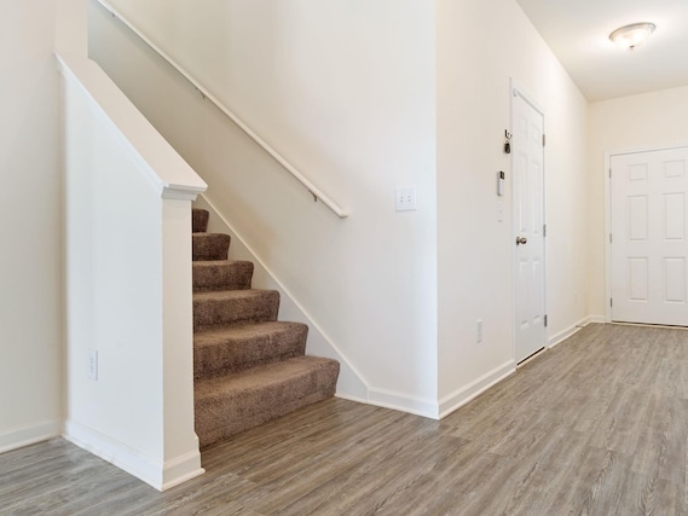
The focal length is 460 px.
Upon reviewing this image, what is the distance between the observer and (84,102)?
199cm

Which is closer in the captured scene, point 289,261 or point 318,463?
point 318,463

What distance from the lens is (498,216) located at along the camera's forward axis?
9.70 feet

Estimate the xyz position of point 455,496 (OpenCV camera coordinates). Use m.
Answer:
(0.37, 0.80, 1.52)

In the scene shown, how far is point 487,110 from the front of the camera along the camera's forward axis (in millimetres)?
2815

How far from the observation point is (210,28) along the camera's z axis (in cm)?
332

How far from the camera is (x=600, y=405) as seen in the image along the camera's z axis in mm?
2376

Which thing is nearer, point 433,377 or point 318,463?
point 318,463

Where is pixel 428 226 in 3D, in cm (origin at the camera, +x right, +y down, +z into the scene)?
(42, -16, 225)

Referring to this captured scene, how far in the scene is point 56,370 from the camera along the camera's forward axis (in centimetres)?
207

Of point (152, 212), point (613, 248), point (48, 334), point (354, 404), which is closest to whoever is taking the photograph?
point (152, 212)

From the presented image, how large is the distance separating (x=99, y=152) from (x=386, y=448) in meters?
1.68

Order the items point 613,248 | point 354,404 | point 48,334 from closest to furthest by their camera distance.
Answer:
point 48,334 → point 354,404 → point 613,248

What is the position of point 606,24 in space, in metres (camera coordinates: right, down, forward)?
(2.05, -1.82, 3.51)

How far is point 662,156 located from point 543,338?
2.77m

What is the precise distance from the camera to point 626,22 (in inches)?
136

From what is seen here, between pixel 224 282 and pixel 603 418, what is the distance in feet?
7.28

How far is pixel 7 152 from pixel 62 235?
1.28 feet

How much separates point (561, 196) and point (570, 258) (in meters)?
0.67

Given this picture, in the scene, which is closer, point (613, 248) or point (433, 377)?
point (433, 377)

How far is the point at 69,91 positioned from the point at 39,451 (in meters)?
1.54

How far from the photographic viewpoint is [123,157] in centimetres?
175

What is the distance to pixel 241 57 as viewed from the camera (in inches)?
123
